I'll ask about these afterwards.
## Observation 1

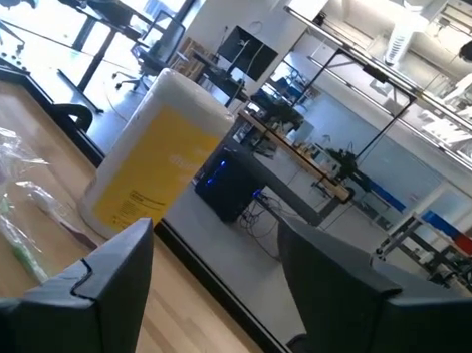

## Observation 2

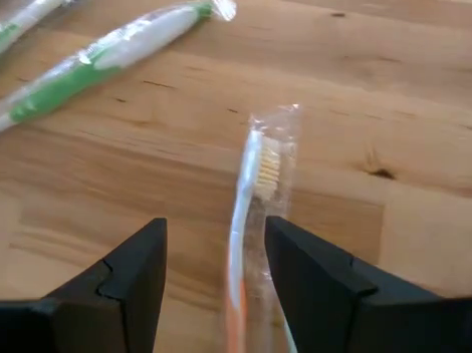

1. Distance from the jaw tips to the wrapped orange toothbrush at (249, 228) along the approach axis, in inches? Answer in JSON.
{"value_in": 1}
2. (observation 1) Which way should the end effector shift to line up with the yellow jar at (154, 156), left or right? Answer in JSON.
{"value": "left"}
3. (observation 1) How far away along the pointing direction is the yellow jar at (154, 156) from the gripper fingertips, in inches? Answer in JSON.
{"value_in": 10}
